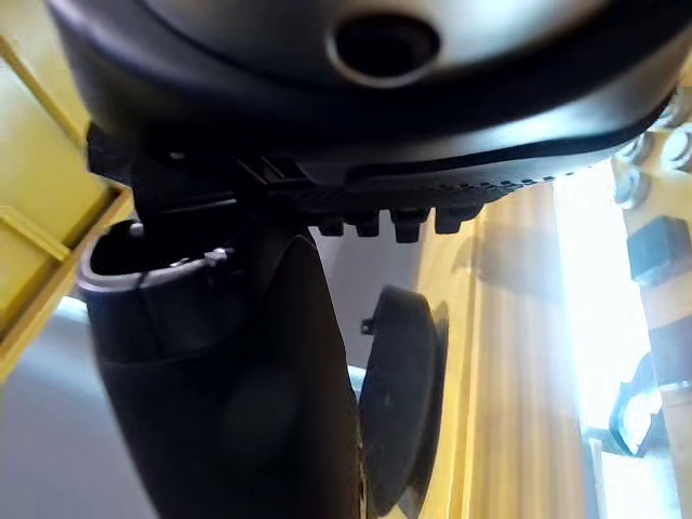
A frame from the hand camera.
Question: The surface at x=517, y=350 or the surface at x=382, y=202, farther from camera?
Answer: the surface at x=517, y=350

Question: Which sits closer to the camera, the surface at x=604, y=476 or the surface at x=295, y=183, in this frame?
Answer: the surface at x=295, y=183

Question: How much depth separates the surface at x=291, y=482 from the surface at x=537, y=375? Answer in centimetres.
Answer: 6.8 cm

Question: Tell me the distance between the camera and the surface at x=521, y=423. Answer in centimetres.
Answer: 12.2 cm

